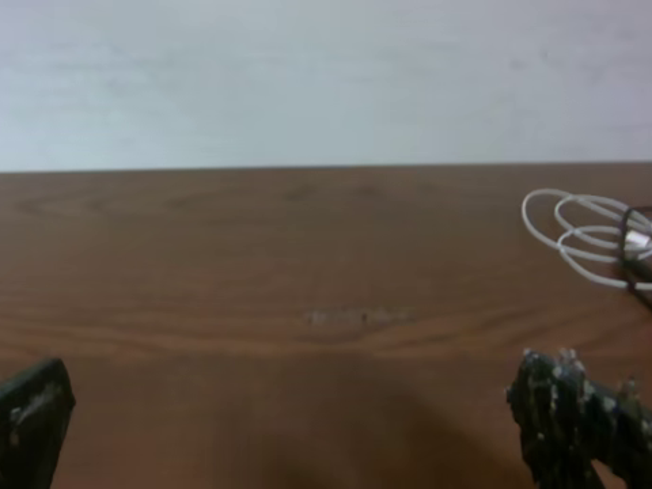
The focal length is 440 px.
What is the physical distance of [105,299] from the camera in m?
0.368

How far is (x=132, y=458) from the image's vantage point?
250 millimetres

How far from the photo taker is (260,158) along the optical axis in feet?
1.991

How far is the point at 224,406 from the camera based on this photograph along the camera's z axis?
11.18 inches

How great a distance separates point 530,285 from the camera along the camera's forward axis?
15.81 inches

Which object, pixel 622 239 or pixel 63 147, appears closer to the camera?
pixel 622 239

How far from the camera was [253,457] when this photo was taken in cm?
25.6

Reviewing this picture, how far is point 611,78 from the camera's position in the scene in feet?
1.919

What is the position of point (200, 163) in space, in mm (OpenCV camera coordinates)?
(-177, -114, 605)

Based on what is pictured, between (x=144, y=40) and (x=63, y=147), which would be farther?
(x=63, y=147)

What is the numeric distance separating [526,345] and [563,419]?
0.920 ft

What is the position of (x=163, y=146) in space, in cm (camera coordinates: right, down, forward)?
(-22.3, -13.6, 58.6)

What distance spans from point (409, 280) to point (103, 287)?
27.6 cm

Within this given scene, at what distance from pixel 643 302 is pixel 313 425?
296mm

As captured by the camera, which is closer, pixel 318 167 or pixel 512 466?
pixel 512 466

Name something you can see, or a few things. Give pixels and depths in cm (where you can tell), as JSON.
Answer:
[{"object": "pale wall", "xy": [260, 82], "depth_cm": 55.3}, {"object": "white cable", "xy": [592, 227]}]

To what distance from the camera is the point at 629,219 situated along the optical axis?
1.630 ft

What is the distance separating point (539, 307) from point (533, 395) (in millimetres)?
315
